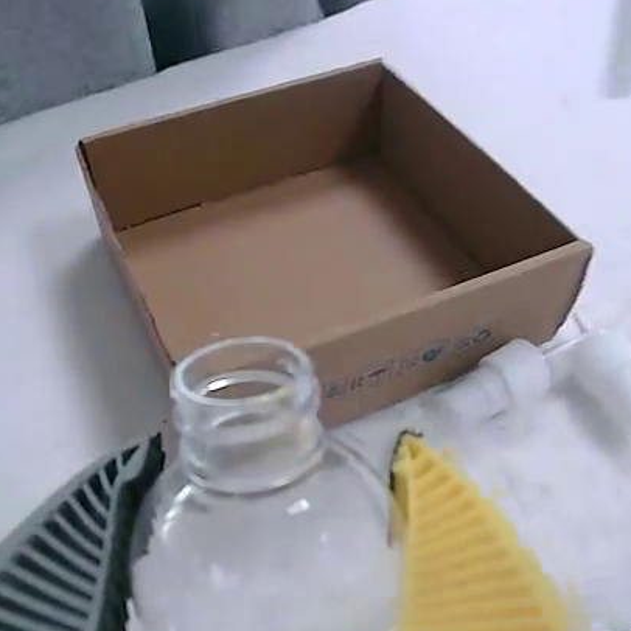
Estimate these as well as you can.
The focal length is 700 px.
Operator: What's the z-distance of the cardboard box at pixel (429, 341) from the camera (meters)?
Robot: I'd estimate 0.249 m.
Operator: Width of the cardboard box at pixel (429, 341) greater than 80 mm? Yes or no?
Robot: yes
